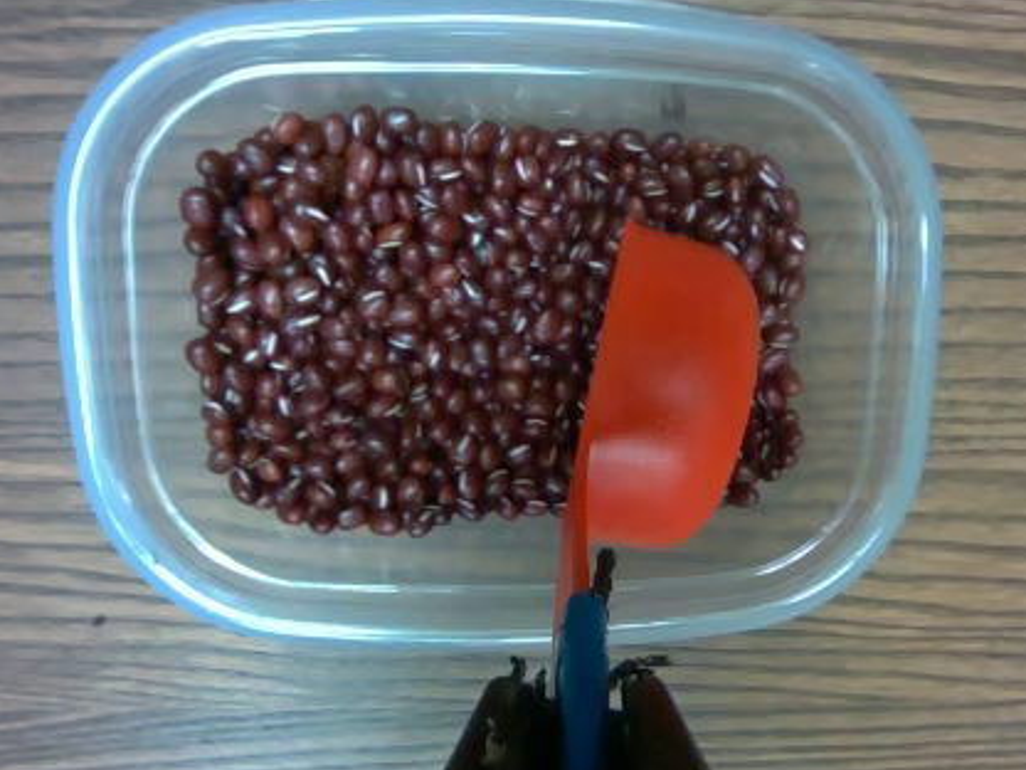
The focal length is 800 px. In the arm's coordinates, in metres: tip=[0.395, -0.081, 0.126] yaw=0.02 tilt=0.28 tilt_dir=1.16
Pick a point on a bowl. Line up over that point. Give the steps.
Bowl: pixel (479, 581)
Spot straight below the gripper: (555, 496)
Error right in the image ≈ -0.020 m
Error up in the image ≈ -0.034 m
Image right, in the arm's axes = (cos(yaw), sin(yaw)) = (cos(0.02), sin(0.02)) = (1.000, 0.020)
Image up, in the arm's axes = (-sin(yaw), cos(yaw)) = (-0.020, 1.000)
Move = error right × image right + error up × image up = -0.020 × (1.000, 0.020) + (-0.034) × (-0.020, 1.000) = (-0.019, -0.034) m
New position = tip + move = (0.395, -0.081) + (-0.019, -0.034) = (0.376, -0.115) m
Distance to move = √((-0.019)² + (-0.034)²) = 0.039 m
Lined up before the move (within 0.02 m)? 0.039 ≥ 0.02, so no
